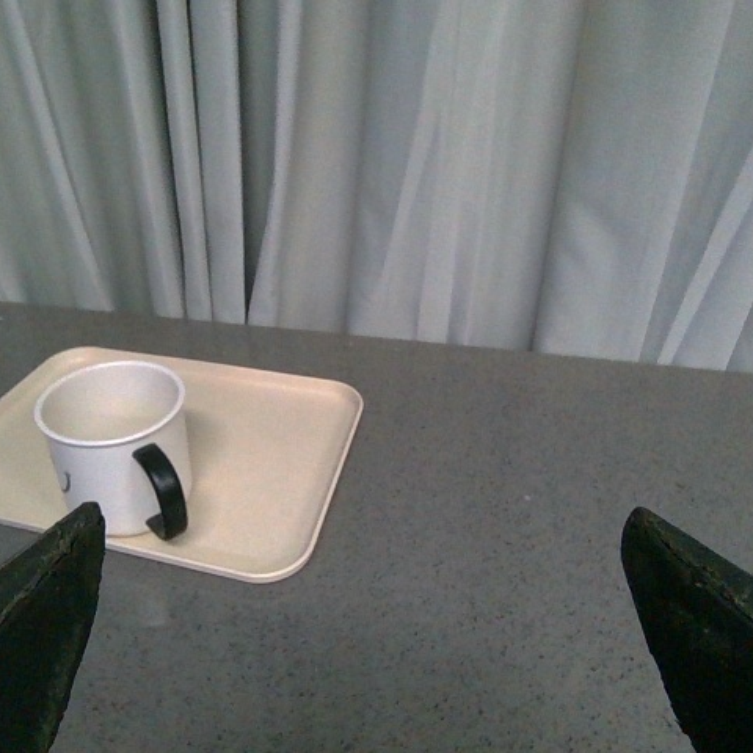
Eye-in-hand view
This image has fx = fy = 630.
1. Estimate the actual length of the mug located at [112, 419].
0.120 m
